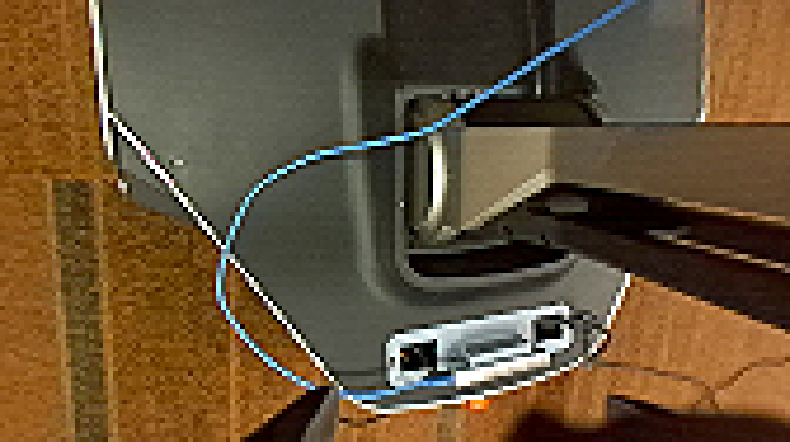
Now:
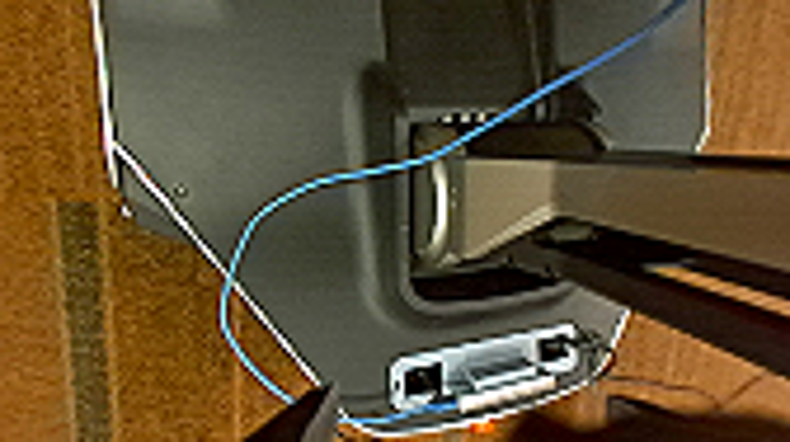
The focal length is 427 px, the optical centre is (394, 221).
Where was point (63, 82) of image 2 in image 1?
[58, 59]
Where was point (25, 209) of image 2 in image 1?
[21, 190]
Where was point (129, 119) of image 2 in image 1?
[124, 91]
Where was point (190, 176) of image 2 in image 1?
[186, 149]
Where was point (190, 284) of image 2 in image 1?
[186, 265]
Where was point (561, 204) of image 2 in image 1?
[558, 170]
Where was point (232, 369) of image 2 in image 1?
[228, 349]
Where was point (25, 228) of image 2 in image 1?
[20, 209]
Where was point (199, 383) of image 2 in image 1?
[195, 364]
